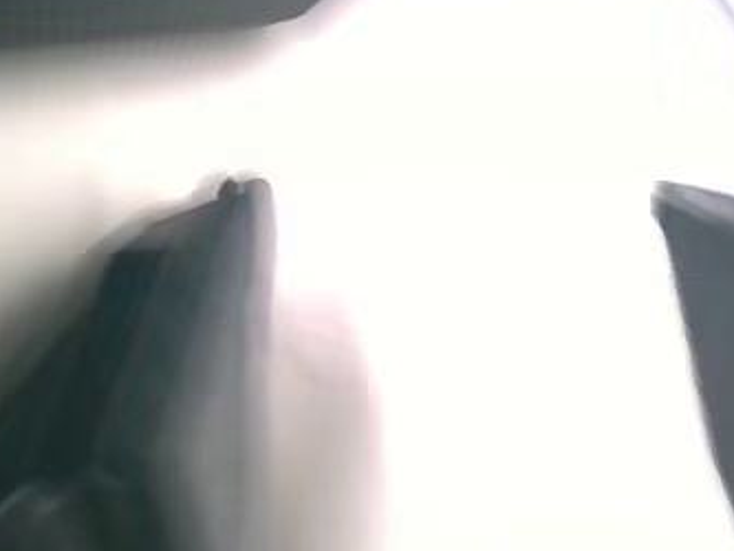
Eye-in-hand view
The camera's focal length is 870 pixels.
Looking at this photo, what's the depth of pixel <311, 514>?
I'd estimate 11.3 cm.
How far back from the lens is pixel <406, 534>?
Maybe 12.4 cm.
Where along the depth axis is pixel <87, 179>, counting from the camera?
It's about 11.1 cm away.
How much distance lies between pixel <728, 455> and pixel <203, 91>, point to point?
Around 9.7 cm.
Is pixel <728, 455> at a shallower depth than pixel <203, 91>?
yes
